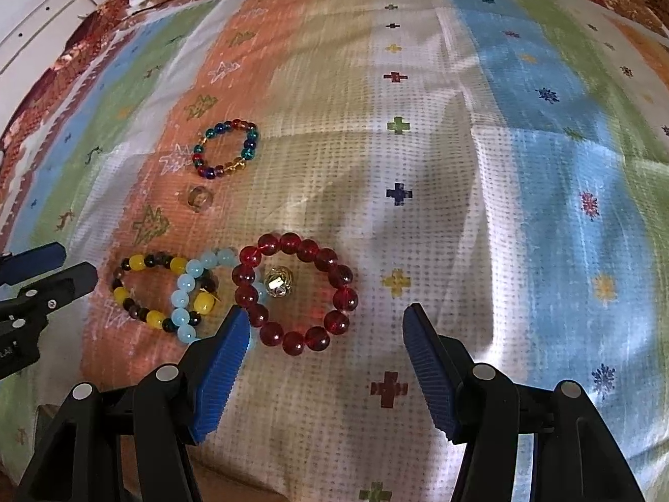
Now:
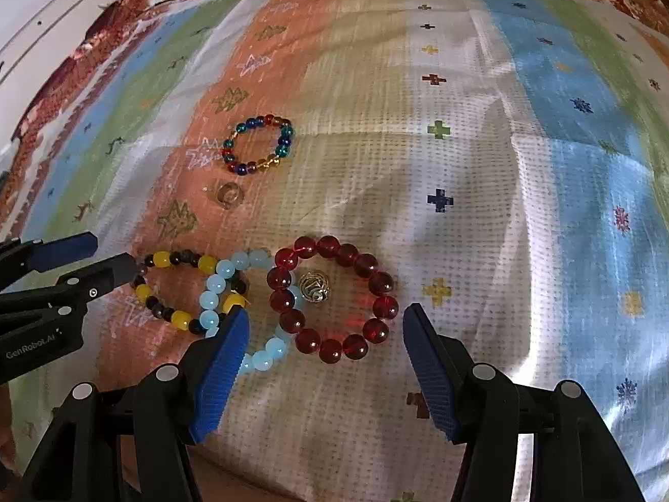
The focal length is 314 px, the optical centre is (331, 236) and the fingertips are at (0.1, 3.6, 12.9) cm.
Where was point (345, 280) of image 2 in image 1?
[307, 274]
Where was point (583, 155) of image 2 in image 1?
[546, 142]
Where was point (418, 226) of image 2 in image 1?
[376, 219]
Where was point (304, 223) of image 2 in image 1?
[268, 222]
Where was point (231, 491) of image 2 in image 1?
[208, 484]
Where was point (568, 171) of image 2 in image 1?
[531, 159]
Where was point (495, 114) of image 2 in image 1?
[455, 107]
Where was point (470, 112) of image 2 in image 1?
[430, 107]
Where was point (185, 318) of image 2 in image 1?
[159, 317]
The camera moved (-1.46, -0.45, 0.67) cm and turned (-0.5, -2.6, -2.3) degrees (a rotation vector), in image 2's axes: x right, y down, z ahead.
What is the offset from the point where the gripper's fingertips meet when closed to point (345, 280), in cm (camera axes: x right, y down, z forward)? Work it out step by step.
Same point in image 1: (307, 274)
Lens distortion: small
Corrected for the turn = (307, 274) rotated by (0.5, 2.6, 2.3) degrees = (320, 270)
Disparity in x = 320 − 345 = -25 px
Pixels from centre = 320 − 331 = -11 px
Depth = (focal length × move right − pixels from centre × move ahead) ÷ disparity = (314 × (-1.46) − (-11) × 0.67) ÷ (-25) = (-458.44 − (-7.37)) ÷ (-25) = -451.07 ÷ (-25) = 18.0 cm
Right of the camera = (x − centre x) × depth ÷ focal length = (345 − 331) × 18.0 ÷ 314 = 0.8 cm
Down from the camera = (y − centre y) × depth ÷ focal length = (280 − 236) × 18.0 ÷ 314 = 2.5 cm
Offset = (right, down, depth) − fingertips = (0.8, 2.5, 18.0) − (0.1, 3.6, 12.9) = (0.7, -1.1, 5.1) cm
Would closing now pinch that exact spot? no
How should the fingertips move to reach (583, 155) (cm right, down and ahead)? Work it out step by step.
Same point in image 1: (546, 142)
Lens distortion: too large to triangulate
Estimated depth ≈ 16.8 cm
Right of the camera ≈ 18.4 cm
Down from the camera ≈ -6.0 cm
Offset = (right, down, depth) − fingertips = (18.4, -6.0, 16.8) − (0.1, 3.6, 12.9) = (18.3, -9.6, 3.9) cm
Would closing now pinch that exact spot? no
